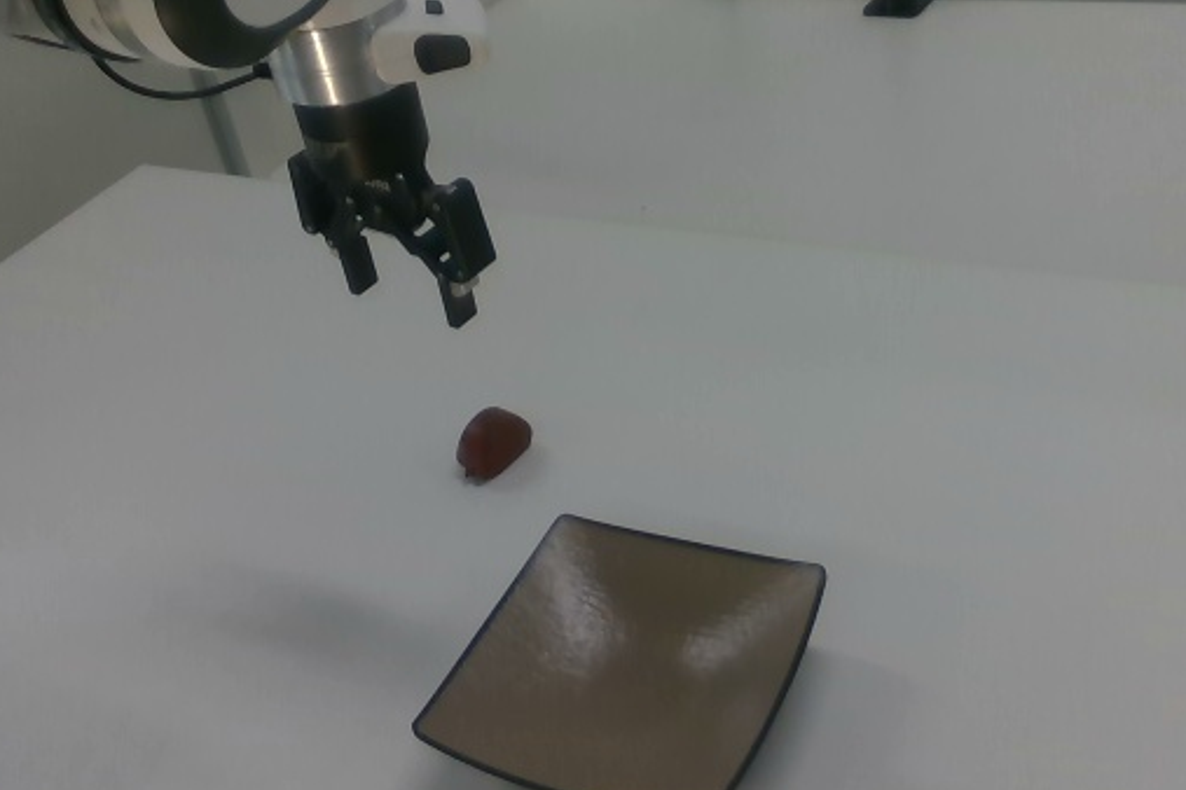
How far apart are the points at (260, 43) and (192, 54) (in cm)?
3.5
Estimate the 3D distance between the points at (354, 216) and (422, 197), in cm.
6.7
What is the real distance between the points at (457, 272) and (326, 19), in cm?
17.5
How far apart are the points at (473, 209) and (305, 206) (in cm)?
13.9
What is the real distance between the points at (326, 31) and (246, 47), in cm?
7.5
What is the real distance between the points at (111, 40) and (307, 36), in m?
0.108
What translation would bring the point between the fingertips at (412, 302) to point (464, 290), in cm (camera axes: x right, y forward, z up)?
3.9, -4.8, 0.8
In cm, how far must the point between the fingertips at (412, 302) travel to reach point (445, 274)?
7.1
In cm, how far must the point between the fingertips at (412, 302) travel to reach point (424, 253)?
7.2
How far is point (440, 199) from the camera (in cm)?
84.8
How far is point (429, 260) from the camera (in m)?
0.887
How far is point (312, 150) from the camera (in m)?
0.855
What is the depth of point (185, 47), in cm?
70.7
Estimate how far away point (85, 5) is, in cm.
72.1
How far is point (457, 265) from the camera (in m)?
0.871
